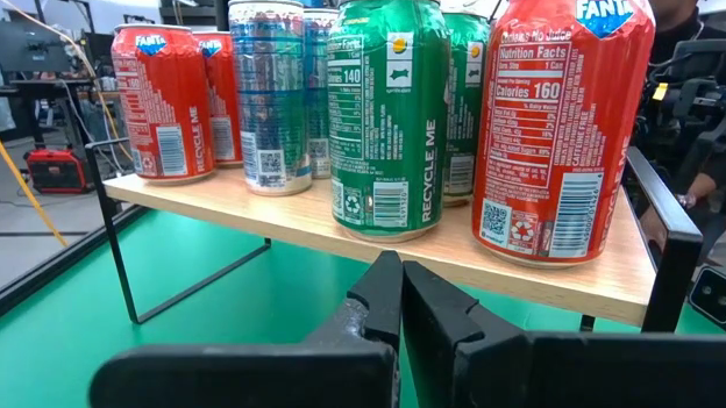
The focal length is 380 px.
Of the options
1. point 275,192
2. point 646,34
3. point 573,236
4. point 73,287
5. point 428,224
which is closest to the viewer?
point 646,34

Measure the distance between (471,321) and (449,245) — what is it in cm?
14.8

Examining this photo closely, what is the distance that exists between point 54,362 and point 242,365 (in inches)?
16.62

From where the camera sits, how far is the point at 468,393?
0.187ft

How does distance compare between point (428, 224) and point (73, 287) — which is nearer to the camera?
point (428, 224)

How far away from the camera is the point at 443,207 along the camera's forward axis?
263 mm

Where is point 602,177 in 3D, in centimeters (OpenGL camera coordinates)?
(10.2, 1.1, -15.9)

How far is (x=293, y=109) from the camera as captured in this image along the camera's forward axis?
282 mm

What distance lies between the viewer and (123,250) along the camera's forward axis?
0.54m

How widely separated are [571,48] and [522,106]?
27 millimetres

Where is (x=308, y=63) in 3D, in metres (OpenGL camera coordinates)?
(-0.043, 0.112, -0.302)

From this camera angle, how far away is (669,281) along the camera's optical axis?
149 mm

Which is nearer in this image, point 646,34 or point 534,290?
point 646,34

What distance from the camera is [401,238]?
0.21m

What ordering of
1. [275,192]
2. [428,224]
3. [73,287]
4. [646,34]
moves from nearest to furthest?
[646,34], [428,224], [275,192], [73,287]

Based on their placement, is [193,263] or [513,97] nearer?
[513,97]

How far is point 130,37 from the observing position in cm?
27.7

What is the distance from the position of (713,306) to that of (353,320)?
0.49 metres

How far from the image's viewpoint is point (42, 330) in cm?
37.5

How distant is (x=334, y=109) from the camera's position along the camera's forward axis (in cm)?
19.9

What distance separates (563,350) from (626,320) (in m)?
0.16

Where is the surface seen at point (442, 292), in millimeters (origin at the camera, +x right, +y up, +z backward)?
(17, -19, -79)

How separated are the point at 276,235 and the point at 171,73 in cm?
15.7
